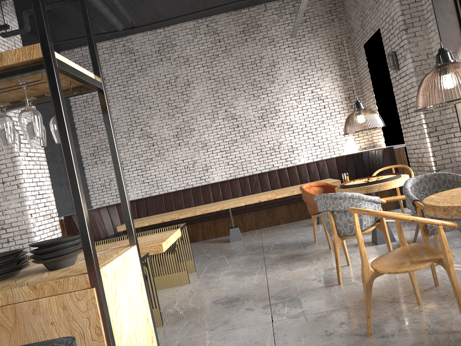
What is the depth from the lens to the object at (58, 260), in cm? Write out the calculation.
Edges: (33, 262), (82, 249)
True span across the view ≈ 25.9 cm
Span in the image = √((82 − 33)² + (262 − 249)²) = 51 px
Focal length ≈ 400 px
Distance = focal length × true span ÷ span in the image = 400 × 25.9 ÷ 51 = 203.1 cm
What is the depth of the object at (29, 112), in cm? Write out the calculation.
Edges: (20, 85), (39, 140)
True span across the view ≈ 27.4 cm
Span in the image = √((39 − 20)² + (140 − 85)²) = 58 px
Distance = focal length × true span ÷ span in the image = 400 × 27.4 ÷ 58 = 189.0 cm
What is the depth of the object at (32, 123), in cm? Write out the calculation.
Edges: (27, 97), (45, 147)
True span across the view ≈ 28.3 cm
Span in the image = √((45 − 27)² + (147 − 97)²) = 53 px
Distance = focal length × true span ÷ span in the image = 400 × 28.3 ÷ 53 = 213.6 cm
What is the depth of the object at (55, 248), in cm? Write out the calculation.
Edges: (31, 252), (80, 241)
True span across the view ≈ 25.8 cm
Span in the image = √((80 − 31)² + (252 − 241)²) = 50 px
Distance = focal length × true span ÷ span in the image = 400 × 25.8 ÷ 50 = 206.4 cm
